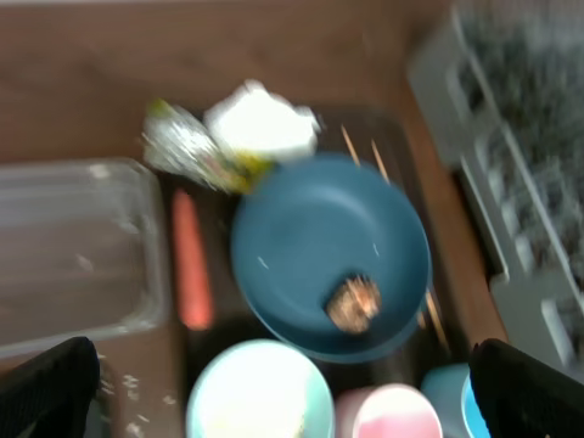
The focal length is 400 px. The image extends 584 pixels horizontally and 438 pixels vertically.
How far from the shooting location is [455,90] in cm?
47.7

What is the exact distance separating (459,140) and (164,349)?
404 millimetres

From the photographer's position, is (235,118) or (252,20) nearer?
(235,118)

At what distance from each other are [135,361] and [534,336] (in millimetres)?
408

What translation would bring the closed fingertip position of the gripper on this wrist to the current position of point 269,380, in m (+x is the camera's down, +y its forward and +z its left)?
(0.110, 0.256, 0.018)

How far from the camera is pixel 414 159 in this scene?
506mm

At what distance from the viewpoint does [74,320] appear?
0.350 m

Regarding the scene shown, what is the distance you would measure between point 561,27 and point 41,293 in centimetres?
73.1

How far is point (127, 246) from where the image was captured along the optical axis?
38.3 cm

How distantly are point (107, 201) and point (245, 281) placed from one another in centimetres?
14.5

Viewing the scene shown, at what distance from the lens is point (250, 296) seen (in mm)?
360

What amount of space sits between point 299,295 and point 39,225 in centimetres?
26.0

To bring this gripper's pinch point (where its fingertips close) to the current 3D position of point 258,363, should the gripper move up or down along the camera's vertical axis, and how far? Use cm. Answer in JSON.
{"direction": "down", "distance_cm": 9.2}

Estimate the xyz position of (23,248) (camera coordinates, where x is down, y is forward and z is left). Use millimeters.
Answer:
(28, 358, 248)

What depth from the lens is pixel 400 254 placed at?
428 mm

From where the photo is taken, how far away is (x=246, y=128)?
0.427 meters

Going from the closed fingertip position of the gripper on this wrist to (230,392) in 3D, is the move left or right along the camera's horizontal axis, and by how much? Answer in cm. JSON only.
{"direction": "left", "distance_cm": 5.2}

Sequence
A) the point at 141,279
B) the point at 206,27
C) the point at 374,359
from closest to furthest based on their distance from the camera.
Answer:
the point at 141,279
the point at 374,359
the point at 206,27

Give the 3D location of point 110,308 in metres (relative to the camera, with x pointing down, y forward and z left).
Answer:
(0.083, 0.361, 0.168)

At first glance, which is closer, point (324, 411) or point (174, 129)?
point (324, 411)

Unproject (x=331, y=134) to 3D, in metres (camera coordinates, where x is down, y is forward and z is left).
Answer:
(-0.103, 0.483, -0.048)

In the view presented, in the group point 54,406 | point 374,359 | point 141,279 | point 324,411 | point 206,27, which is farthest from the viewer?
point 206,27

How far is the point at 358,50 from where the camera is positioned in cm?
54.5

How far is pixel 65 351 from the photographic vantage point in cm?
8.2

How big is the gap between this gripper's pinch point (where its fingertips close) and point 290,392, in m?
0.285

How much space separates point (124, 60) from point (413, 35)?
40.3cm
